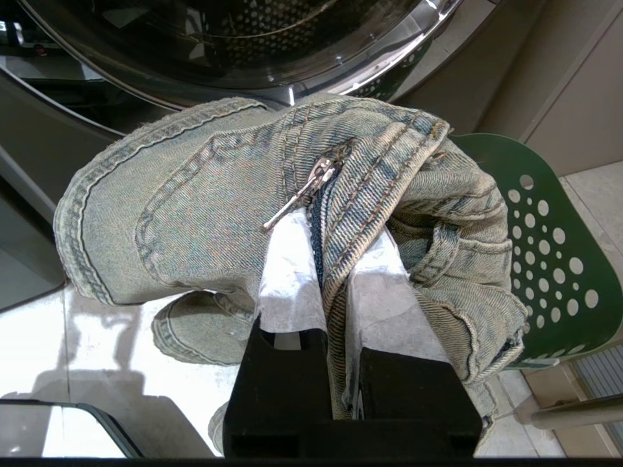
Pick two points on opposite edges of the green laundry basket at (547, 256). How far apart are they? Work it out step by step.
Actual size ≈ 25.0 cm
Edge pixels: (516, 141), (575, 355)
Size in the image = √((575 - 516)² + (355 - 141)²) = 222 px
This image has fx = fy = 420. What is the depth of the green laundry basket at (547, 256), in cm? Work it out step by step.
Depth = focal length × actual size / size in the image = 420 × 25.0 / 222 = 47.3 cm
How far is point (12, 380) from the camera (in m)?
0.660
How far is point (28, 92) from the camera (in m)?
0.371
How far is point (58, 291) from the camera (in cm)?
73.2
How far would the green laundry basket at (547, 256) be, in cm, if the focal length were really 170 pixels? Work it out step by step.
Depth = focal length × actual size / size in the image = 170 × 25.0 / 222 = 19.1 cm
